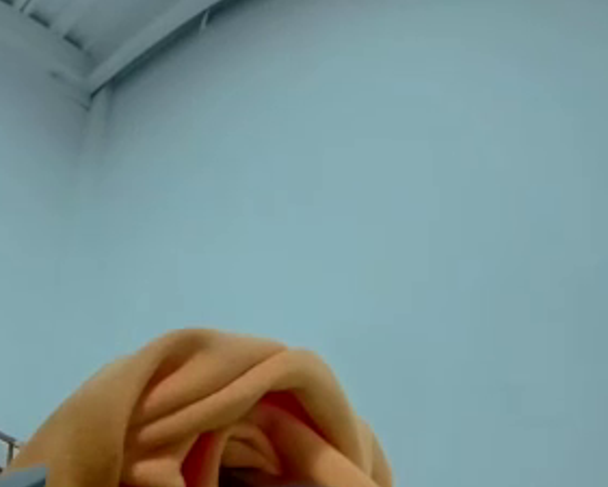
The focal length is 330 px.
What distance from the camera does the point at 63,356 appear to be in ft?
3.442

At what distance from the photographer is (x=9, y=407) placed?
0.816m

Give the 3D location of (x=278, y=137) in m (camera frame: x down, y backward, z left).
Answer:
(-0.332, -1.054, 0.068)

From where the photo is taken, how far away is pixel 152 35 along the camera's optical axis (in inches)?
52.53

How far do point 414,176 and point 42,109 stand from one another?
1613mm

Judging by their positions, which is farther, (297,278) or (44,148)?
(44,148)

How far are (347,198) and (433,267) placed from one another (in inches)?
10.79

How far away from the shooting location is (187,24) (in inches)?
57.76

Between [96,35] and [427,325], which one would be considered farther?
[96,35]

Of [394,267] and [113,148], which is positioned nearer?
[394,267]

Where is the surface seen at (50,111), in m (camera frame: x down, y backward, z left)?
(-0.734, -1.267, 1.174)

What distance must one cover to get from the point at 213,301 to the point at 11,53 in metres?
1.593

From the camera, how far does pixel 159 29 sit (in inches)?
51.88

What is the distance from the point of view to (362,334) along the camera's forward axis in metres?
0.784

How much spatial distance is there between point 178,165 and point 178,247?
342 mm

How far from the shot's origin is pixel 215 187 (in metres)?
1.077

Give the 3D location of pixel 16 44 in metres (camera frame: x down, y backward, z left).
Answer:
(-1.070, -1.072, 1.241)

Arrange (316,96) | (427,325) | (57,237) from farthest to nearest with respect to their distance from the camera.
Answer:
(57,237) > (316,96) > (427,325)

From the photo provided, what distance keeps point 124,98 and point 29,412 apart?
163.8cm

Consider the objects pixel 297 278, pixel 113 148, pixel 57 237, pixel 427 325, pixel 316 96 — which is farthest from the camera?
pixel 113 148

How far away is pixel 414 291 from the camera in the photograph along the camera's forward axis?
2.578ft

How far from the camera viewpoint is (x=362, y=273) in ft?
2.742

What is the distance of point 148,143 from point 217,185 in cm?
48.3
